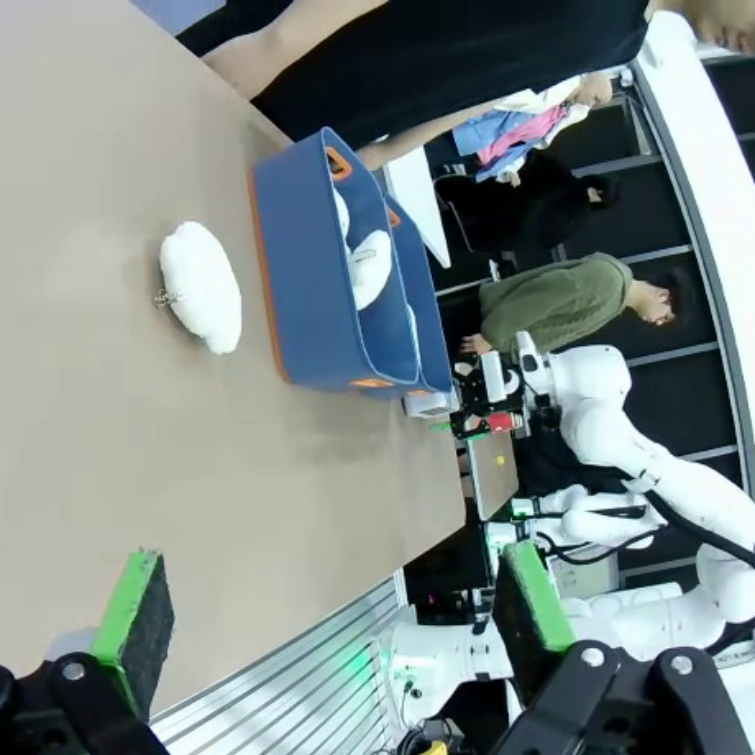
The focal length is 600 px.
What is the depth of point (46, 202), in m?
0.37
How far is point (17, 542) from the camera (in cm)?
30.1
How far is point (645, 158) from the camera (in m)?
4.15
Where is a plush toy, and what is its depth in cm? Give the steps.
Pixel: (202, 296)
Opposite edges: (179, 318), (227, 260)
Span in pixels = √((227 − 179)² + (318 − 260)²) = 75 px
Real span ≈ 6.1 cm
Distance = focal length × real span / span in pixels = 600 × 6.1 / 75 = 48.8 cm
